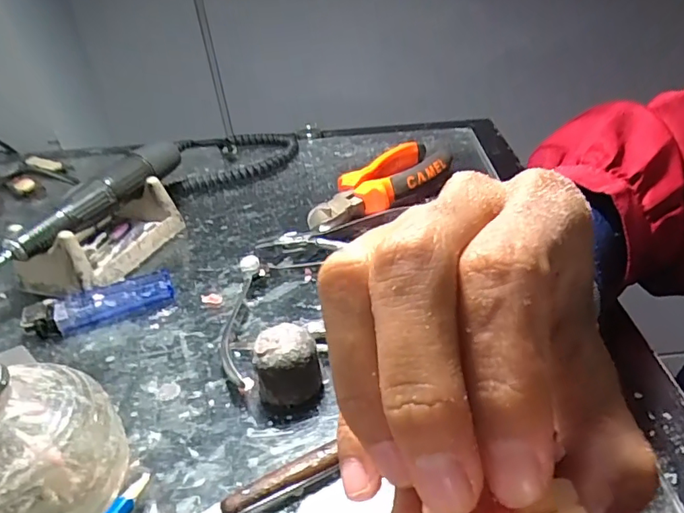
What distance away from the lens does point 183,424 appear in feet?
0.82

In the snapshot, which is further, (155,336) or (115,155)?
(115,155)

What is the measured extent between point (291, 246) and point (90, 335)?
0.13 metres

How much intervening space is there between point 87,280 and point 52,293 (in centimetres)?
3.1

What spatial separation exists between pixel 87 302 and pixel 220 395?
11.7 centimetres

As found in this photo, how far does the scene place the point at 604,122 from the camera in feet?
1.02

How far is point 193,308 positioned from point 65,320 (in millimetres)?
70

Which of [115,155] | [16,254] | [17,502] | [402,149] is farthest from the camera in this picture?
[115,155]

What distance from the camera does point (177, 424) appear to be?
0.826 feet

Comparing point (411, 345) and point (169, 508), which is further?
point (169, 508)

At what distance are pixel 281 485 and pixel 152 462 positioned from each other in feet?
0.21

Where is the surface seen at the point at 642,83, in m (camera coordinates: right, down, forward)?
(0.600, -0.346, 1.000)

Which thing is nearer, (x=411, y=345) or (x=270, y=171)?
(x=411, y=345)

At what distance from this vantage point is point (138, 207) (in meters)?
0.41

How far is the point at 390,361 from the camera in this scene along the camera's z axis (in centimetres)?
9.1

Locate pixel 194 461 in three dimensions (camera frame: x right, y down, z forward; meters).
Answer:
(-0.063, 0.089, 0.233)

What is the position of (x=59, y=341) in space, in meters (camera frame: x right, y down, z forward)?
(-0.161, 0.049, 0.314)

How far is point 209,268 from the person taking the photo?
14.33 inches

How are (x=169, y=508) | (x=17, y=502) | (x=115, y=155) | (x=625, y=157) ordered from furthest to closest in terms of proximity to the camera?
(x=115, y=155) → (x=625, y=157) → (x=169, y=508) → (x=17, y=502)

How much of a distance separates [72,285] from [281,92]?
2.540ft

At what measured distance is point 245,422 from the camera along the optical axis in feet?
0.81

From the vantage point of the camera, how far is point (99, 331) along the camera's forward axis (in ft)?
1.04

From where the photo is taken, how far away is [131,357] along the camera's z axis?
296mm
